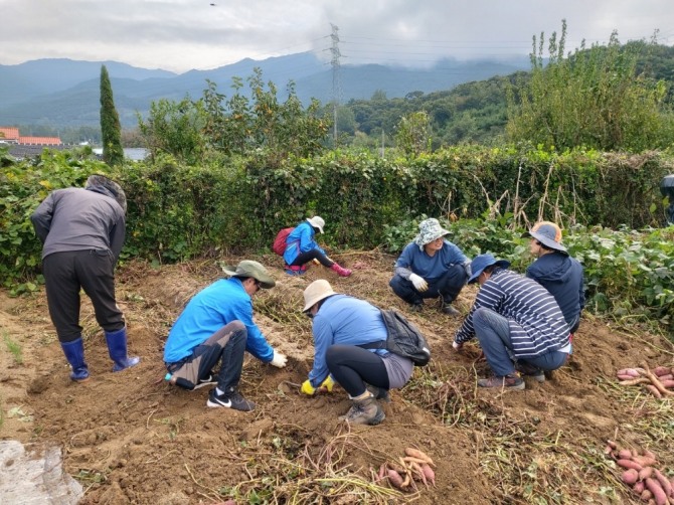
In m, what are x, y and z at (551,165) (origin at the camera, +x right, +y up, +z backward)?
(4.10, 1.66, -8.70)

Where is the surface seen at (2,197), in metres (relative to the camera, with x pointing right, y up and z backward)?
(-4.46, 0.73, -6.08)

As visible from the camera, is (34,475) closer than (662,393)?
Yes

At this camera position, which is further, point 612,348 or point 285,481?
point 612,348

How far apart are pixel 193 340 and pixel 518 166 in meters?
7.55

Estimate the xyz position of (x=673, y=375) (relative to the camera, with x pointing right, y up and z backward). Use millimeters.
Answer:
(2923, -1071, -3957)

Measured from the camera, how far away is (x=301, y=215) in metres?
7.64

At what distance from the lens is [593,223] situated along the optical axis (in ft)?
30.8

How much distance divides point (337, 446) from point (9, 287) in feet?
18.3

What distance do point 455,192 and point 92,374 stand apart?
675 centimetres

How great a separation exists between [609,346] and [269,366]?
3.33 metres

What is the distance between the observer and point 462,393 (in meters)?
3.56

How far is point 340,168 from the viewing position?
771 centimetres

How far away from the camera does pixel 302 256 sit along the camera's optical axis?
6613mm

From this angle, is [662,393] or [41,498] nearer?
[41,498]

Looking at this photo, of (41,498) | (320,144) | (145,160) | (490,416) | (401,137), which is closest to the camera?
(41,498)

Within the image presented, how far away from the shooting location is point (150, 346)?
14.9 ft

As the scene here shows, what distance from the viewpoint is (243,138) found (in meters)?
13.5

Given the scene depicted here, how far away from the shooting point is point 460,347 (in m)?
4.35

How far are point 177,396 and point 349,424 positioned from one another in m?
1.44

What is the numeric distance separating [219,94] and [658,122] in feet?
42.0

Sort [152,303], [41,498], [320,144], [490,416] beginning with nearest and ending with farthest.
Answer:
[41,498] < [490,416] < [152,303] < [320,144]

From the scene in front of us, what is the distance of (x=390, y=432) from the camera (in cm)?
296
